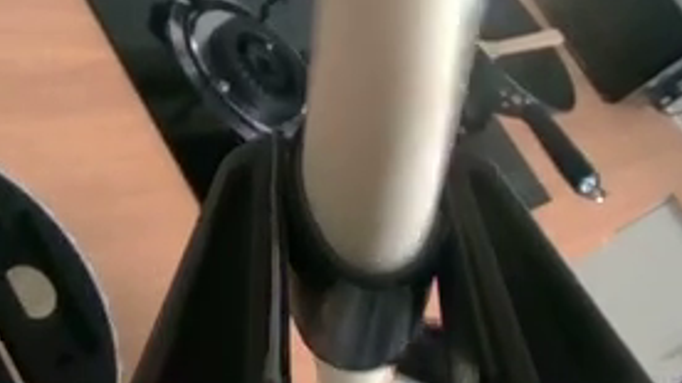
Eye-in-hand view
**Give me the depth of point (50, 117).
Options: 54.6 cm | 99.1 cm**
54.6 cm

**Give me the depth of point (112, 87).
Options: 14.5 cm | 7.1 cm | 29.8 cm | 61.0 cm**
61.0 cm

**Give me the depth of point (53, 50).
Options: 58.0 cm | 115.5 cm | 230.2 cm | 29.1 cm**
58.0 cm

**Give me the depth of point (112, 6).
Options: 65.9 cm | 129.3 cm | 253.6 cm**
65.9 cm

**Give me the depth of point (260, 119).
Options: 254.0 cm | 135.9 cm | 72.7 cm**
72.7 cm

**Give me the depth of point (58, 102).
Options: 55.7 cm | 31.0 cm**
55.7 cm

